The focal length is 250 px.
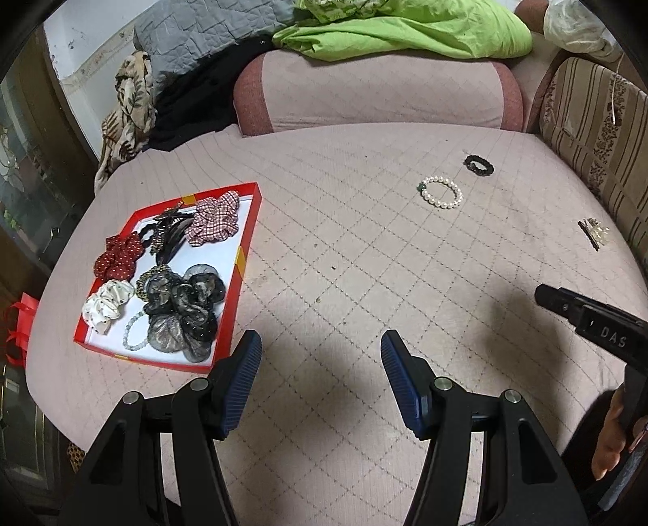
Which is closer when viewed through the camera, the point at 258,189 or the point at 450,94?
the point at 258,189

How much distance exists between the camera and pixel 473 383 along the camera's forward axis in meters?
0.17

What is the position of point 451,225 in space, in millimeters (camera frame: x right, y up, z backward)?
(166, 58, -287)

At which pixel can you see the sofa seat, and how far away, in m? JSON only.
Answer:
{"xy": [344, 251], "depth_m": 0.282}

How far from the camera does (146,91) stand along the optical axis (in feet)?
1.53

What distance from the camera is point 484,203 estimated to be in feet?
0.99

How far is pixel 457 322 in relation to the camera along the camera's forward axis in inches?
8.41

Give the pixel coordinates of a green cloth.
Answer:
(405, 29)

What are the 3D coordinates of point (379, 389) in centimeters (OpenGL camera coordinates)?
(4.7, -9.8, -18.7)

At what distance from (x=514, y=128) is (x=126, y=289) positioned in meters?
0.93

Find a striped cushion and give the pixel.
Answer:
[599,134]

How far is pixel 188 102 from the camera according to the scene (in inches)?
19.78

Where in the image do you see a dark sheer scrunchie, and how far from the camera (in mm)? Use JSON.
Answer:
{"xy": [186, 308], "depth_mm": 200}

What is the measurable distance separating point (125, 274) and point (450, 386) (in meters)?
0.38

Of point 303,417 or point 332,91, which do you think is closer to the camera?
point 303,417

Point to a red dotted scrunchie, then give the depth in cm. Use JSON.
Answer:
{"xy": [120, 256], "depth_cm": 27.7}

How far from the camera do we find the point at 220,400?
0.07 metres

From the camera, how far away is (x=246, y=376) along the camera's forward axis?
0.299 ft

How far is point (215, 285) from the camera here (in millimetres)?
231

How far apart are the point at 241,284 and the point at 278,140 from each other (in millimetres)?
372

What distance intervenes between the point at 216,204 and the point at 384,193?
23.6 centimetres

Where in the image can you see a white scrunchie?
(105, 306)

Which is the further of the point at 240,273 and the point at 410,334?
the point at 240,273
